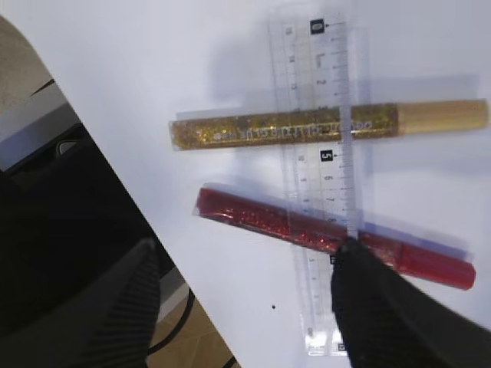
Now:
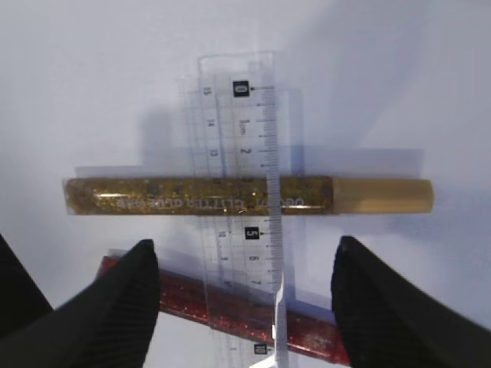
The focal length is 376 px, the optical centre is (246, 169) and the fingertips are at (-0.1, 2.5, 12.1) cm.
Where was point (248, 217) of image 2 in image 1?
[323, 142]
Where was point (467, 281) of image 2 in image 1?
out of view
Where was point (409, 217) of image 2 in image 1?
[465, 135]
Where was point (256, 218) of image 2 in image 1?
[330, 142]
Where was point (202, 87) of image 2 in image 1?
[284, 27]
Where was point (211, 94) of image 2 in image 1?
[292, 33]
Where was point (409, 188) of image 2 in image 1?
[466, 107]
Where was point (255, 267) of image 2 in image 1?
[329, 185]
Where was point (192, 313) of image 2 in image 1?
[277, 230]
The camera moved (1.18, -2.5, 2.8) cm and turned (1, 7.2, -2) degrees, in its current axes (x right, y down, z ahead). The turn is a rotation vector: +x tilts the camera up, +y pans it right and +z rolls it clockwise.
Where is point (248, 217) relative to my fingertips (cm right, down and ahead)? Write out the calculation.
Match in image 1: (323, 142)
Lens distortion: small
Corrected for the turn = (323, 142) rotated by (-1, -7.2, 2) degrees = (275, 151)
Shift in y = 151 − 217 = -66 px
Pixels from centre = 151 − 169 = -18 px
Depth = (focal length × move down − pixels from centre × move ahead) / shift = (376 × (-2.5) − (-18) × 2.8) / (-66) = (-940 − (-50.4)) / (-66) = -889.6 / (-66) = 13.5 cm
Right of the camera = (x − centre x) × depth / focal length = (248 − 246) × 13.5 / 376 = 0.1 cm
Down from the camera = (y − centre y) × depth / focal length = (217 − 169) × 13.5 / 376 = 1.7 cm
Offset = (right, down, depth) − fingertips = (0.1, 1.7, 13.5) − (-0.1, 2.5, 12.1) = (0.2, -0.8, 1.4) cm
If I closed now, would that point be between the fingertips? no
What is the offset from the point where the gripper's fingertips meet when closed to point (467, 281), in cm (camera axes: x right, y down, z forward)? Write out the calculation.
Match in image 1: out of view, so can't triangulate
Depth by eye ≈ 14.4 cm
Right of the camera = (x − centre x) × depth / focal length = (467 − 246) × 14.4 / 376 = 8.5 cm
Down from the camera = (y − centre y) × depth / focal length = (281 − 169) × 14.4 / 376 = 4.3 cm
Offset = (right, down, depth) − fingertips = (8.5, 4.3, 14.4) − (-0.1, 2.5, 12.1) = (8.6, 1.8, 2.3) cm
If I closed now, would that point be between the fingertips? no
